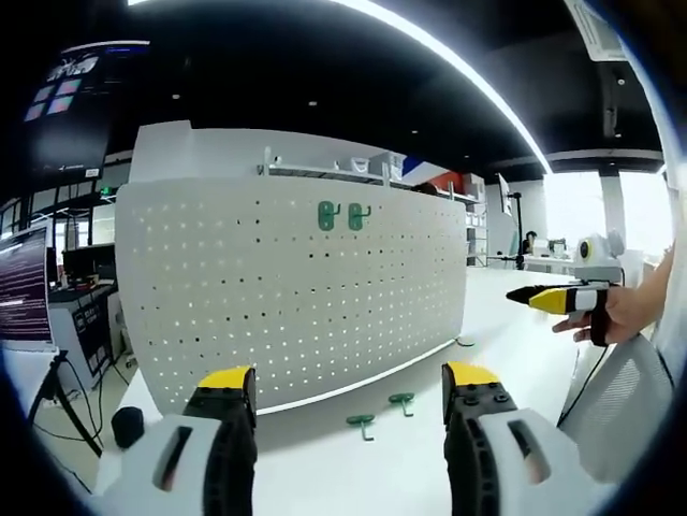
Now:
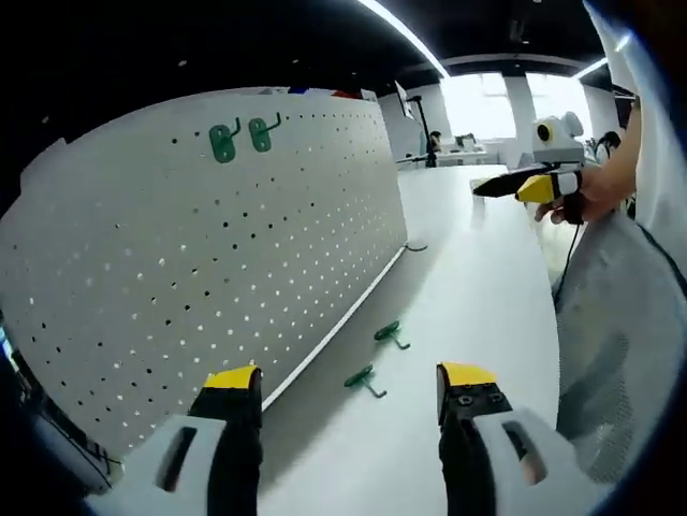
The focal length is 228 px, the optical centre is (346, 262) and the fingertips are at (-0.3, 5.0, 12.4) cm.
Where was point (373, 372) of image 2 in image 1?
[373, 422]
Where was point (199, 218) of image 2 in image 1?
[294, 261]
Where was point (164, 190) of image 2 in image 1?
[277, 234]
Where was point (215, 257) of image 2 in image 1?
[296, 291]
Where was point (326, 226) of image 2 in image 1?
[387, 301]
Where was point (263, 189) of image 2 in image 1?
[347, 258]
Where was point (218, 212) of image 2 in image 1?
[309, 263]
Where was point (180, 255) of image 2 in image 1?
[274, 280]
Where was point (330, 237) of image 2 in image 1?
[387, 310]
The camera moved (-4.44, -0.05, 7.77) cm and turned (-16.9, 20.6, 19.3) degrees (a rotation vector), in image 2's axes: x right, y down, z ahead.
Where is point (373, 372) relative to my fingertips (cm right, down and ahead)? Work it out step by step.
Match in image 1: (373, 422)
Lens distortion: too large to triangulate
Estimated depth: about 27.6 cm
Right of the camera: about 3.5 cm
Down from the camera: about 14.6 cm
From the fingertips = (right, down, depth) - fingertips = (3.5, 14.6, 27.6) - (-0.3, 5.0, 12.4) = (3.8, 9.6, 15.2) cm
Between the fingers? no
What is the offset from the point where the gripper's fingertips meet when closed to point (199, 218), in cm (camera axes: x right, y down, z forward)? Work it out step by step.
Match in image 1: (294, 261)
Lens distortion: too large to triangulate
Estimated depth: about 18.3 cm
Right of the camera: about -14.2 cm
Down from the camera: about -4.2 cm
From the fingertips = (right, down, depth) - fingertips = (-14.2, -4.2, 18.3) - (-0.3, 5.0, 12.4) = (-13.9, -9.2, 5.9) cm
Between the fingers? no
